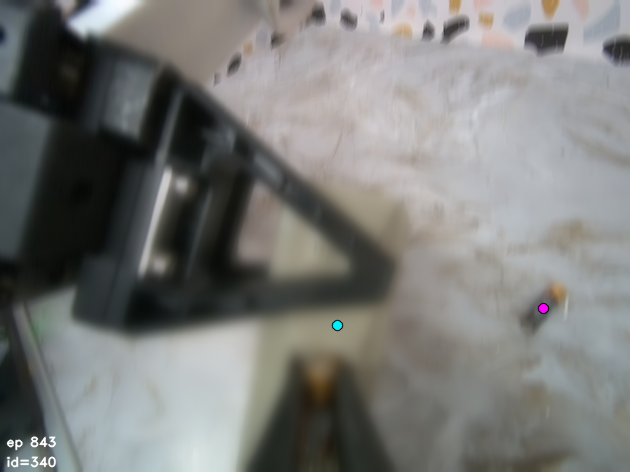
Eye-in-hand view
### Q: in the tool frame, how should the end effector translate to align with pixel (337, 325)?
Right: 0.007 m, up: 0.017 m.

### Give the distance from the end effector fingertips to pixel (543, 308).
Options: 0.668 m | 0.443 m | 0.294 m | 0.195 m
0.195 m

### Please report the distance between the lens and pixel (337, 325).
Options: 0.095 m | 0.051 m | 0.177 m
0.095 m

